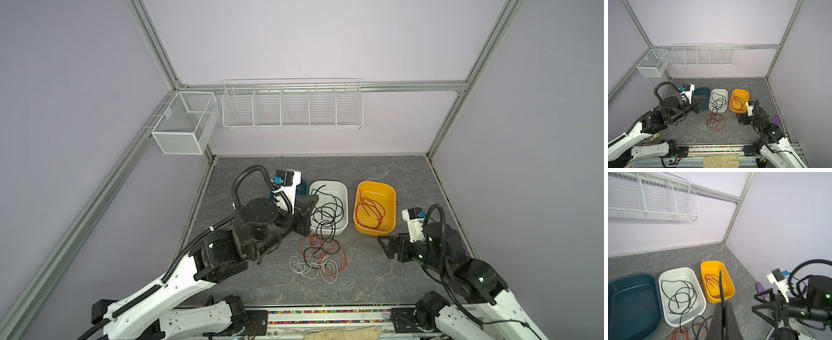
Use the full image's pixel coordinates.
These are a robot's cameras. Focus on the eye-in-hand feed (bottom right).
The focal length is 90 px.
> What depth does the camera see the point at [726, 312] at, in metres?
Somewhere near 0.078 metres.
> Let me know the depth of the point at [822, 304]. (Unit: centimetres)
22.4 centimetres.
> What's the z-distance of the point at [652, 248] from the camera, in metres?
It's roughly 0.636 metres from the lens.
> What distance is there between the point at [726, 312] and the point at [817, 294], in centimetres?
That's roughly 27.7 centimetres.
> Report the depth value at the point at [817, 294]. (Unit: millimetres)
I'd estimate 224 millimetres.
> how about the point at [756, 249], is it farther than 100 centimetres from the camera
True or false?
false
